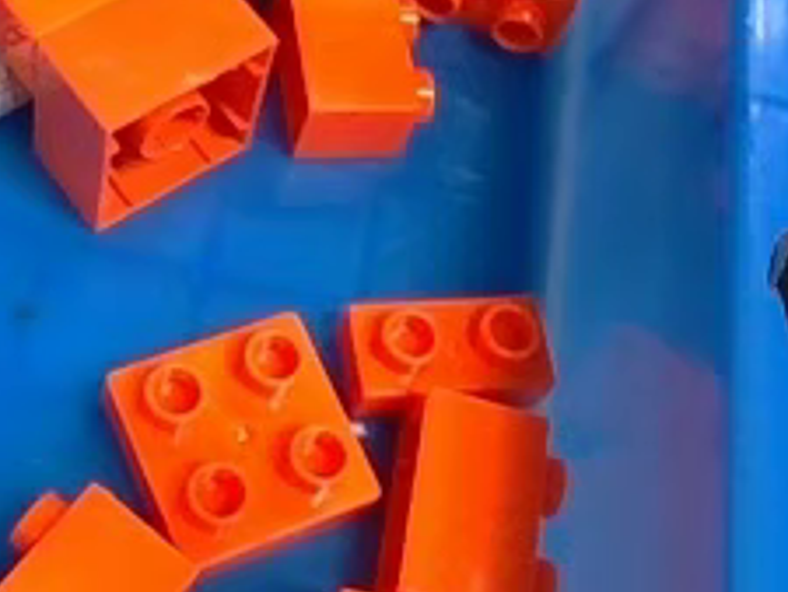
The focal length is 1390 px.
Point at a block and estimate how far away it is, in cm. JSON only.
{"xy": [236, 436], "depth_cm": 18.4}
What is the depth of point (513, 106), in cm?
22.8
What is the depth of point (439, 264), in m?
0.211
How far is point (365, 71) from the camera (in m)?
0.212
